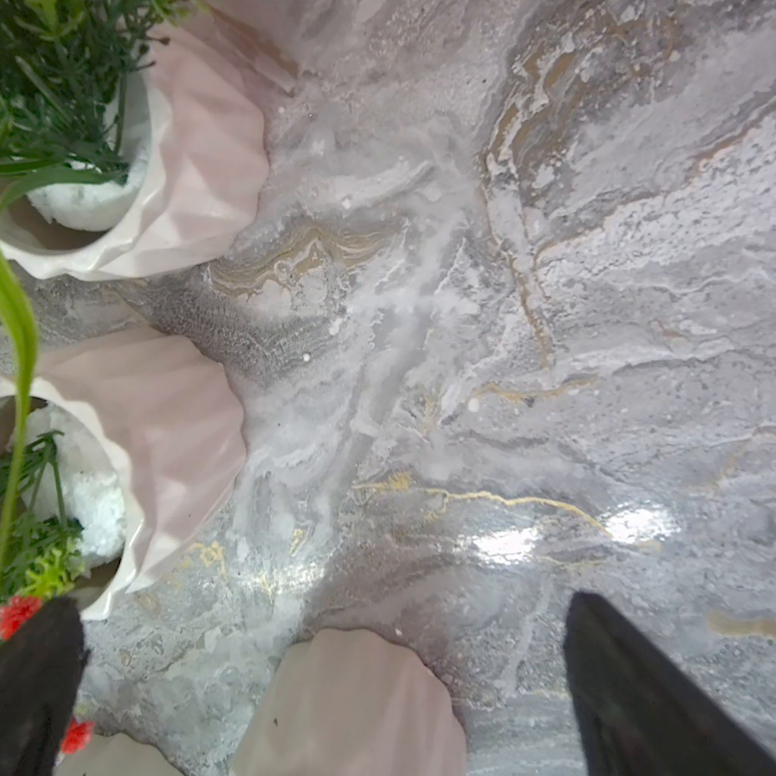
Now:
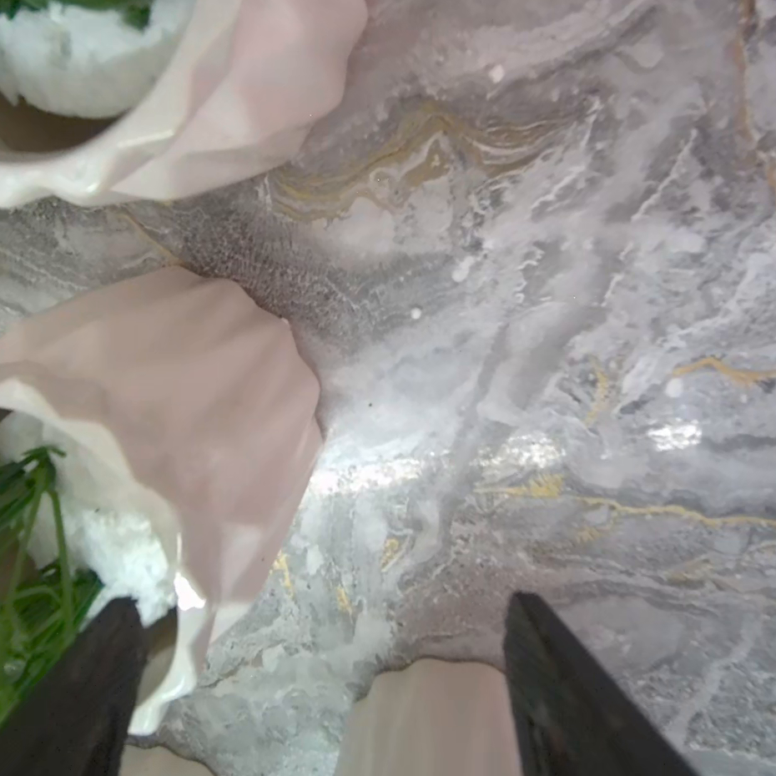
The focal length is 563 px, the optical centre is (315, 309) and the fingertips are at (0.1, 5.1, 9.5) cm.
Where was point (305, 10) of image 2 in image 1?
[207, 175]
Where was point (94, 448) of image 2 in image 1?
[82, 418]
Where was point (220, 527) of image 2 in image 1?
[156, 478]
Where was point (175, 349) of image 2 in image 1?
[140, 369]
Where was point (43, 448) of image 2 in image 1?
[50, 432]
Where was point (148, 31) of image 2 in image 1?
[126, 186]
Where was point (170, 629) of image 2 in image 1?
[123, 553]
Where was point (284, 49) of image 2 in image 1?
[196, 196]
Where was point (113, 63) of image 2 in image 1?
[106, 202]
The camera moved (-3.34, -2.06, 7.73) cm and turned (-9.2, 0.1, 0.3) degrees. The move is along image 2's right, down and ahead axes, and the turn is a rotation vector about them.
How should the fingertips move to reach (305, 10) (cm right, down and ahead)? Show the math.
In image 1: (207, 175)
Lens distortion: small
With the camera's turn undone = (207, 175) rotated by (9.2, -0.1, -0.3) degrees = (199, 75)
Parallax in x = 199 - 305 = -106 px
Pixels from centre = 199 - 315 = -116 px
Depth = (focal length * move right - pixels from centre * move ahead) / parallax = (563 * (-3.34) - (-116) * 7.73) / (-106) = (-1880.42 - (-896.68)) / (-106) = -983.74 / (-106) = 9.3 cm
Right of the camera ~ -0.2 cm
Down from the camera ~ -4.6 cm
From the fingertips = (right, down, depth) - fingertips = (-0.2, -4.6, 9.3) - (0.1, 5.1, 9.5) = (-0.3, -9.7, -0.2) cm
Between the fingers? no
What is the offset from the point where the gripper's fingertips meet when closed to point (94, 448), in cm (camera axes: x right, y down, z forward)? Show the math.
In image 1: (82, 418)
Lens distortion: small
With the camera's turn undone = (82, 418) rotated by (9.2, -0.1, -0.3) degrees = (85, 328)
Parallax in y = 328 - 448 = -120 px
Pixels from centre = 328 - 309 = 19 px
Depth = (focal length * move down - pixels from centre * move ahead) / parallax = (563 * (-2.06) - 19 * 7.73) / (-120) = (-1159.78 - 146.87) / (-120) = -1306.65 / (-120) = 10.9 cm
Right of the camera ~ -4.3 cm
Down from the camera ~ 2.5 cm
From the fingertips = (right, down, depth) - fingertips = (-4.3, 2.5, 10.9) - (0.1, 5.1, 9.5) = (-4.4, -2.6, 1.4) cm
Between the fingers? no
